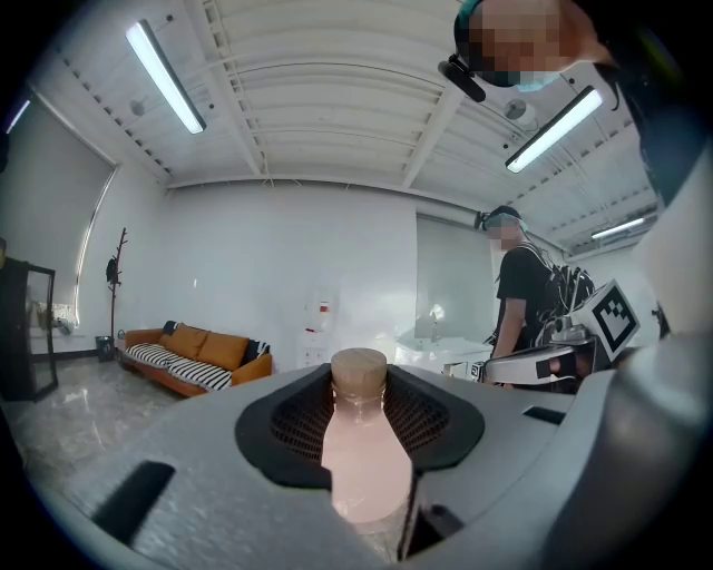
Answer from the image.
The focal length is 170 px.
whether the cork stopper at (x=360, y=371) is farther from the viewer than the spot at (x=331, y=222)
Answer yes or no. No
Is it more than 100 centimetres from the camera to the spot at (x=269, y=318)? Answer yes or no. Yes
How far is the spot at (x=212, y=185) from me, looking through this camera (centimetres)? Around 188.5 centimetres.
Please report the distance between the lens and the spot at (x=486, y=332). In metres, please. I'd say 2.184 metres.
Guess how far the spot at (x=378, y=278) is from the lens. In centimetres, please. Roughly 195.9 centimetres.
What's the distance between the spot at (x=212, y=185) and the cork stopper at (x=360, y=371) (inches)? About 127.4 inches, straight-line.
